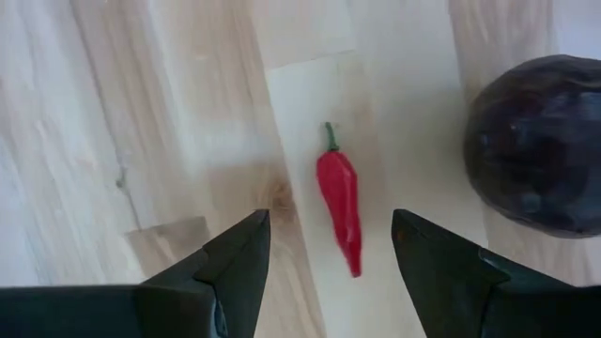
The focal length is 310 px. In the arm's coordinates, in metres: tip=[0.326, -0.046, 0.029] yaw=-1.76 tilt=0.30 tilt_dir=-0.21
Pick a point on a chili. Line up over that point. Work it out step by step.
Chili: pixel (340, 200)
Where the gripper would land: (325, 210)
Offset right in the image ≈ 0.006 m
Offset up in the image ≈ 0.004 m
Image right, in the arm's axes = (cos(yaw), sin(yaw)) = (cos(-1.76), sin(-1.76)) = (-0.188, -0.982)
Image up, in the arm's axes = (-sin(yaw), cos(yaw)) = (0.982, -0.188)
Move = offset right × image right + offset up × image up = 0.006 × (-0.188, -0.982) + 0.004 × (0.982, -0.188) = (0.003, -0.007) m
Target = tip + move = (0.326, -0.046) + (0.003, -0.007) = (0.329, -0.053) m
Length of the move = √(0.003² + (-0.007)²) = 0.008 m
Lined up before the move (within 0.02 m)? 0.008 < 0.02, so yes
